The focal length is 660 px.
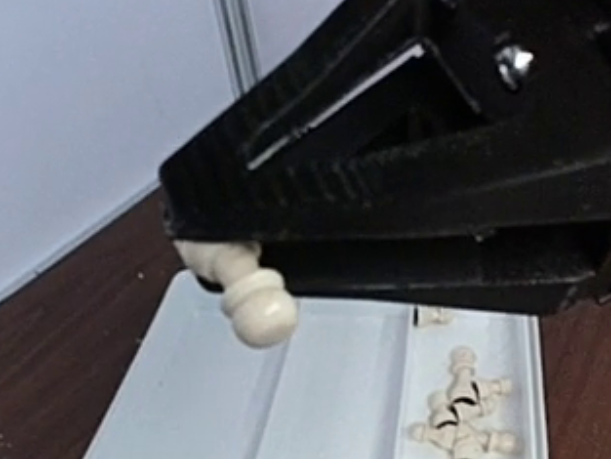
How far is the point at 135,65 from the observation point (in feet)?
2.235

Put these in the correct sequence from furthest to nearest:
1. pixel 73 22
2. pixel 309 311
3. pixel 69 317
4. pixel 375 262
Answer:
pixel 73 22
pixel 69 317
pixel 309 311
pixel 375 262

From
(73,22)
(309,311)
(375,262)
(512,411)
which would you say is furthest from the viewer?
(73,22)

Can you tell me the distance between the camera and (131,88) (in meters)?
0.686

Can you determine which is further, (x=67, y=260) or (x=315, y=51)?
(x=67, y=260)

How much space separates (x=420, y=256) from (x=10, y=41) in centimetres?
54.7

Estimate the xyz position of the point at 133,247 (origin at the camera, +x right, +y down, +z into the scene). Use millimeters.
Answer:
(-167, 18, 625)

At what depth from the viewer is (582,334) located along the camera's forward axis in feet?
1.500

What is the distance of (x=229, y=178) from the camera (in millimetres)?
110

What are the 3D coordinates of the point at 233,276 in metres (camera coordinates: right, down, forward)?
(-0.012, 0.008, 0.109)

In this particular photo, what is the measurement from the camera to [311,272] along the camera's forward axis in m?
0.125

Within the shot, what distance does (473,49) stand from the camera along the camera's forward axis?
4.43 inches

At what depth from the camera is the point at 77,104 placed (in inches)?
24.89

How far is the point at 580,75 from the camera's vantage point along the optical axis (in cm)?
9.4

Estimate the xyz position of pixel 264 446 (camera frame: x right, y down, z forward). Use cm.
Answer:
(-2.4, 13.9, 40.8)

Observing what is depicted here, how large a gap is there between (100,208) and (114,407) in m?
0.328

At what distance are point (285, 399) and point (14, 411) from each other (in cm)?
21.2

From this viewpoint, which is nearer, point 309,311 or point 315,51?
point 315,51

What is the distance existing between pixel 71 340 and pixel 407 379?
0.913 feet

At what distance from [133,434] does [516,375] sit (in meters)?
0.262

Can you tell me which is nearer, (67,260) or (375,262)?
(375,262)

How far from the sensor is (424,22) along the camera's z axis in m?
0.121

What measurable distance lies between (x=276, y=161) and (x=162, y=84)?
64.2 centimetres
